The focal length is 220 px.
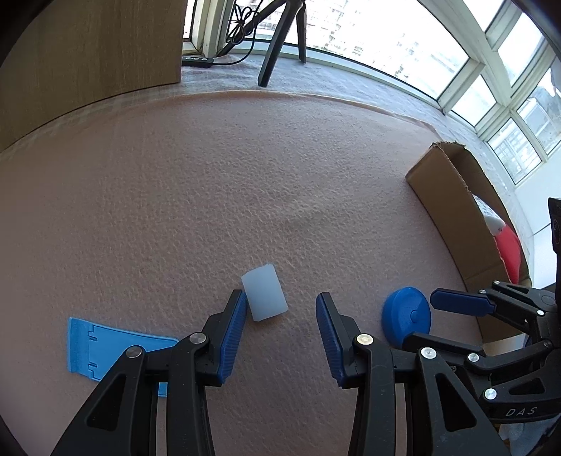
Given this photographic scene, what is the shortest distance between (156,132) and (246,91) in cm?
12.1

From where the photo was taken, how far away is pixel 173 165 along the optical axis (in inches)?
6.22

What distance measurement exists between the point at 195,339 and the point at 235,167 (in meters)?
0.136

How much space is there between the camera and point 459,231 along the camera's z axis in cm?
18.7

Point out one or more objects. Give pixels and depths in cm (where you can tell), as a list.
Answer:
- flat blue plastic scraper (101,347)
- translucent white block (265,293): 11.8 cm

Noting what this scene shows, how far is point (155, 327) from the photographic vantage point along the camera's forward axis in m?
0.103

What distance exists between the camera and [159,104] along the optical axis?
7.53 inches

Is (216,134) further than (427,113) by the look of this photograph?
No

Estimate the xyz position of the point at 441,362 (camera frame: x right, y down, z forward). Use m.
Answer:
(0.061, 0.049, 0.054)

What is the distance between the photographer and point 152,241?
4.96 inches

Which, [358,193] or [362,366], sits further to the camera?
[358,193]

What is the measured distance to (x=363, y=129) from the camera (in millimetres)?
269

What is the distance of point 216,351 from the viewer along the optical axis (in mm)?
68

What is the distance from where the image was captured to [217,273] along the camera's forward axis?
0.129 meters

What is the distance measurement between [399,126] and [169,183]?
0.378m

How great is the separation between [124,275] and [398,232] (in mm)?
229

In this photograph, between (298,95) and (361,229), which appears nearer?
(361,229)

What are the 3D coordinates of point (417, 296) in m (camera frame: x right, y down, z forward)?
(0.110, 0.054, 0.146)
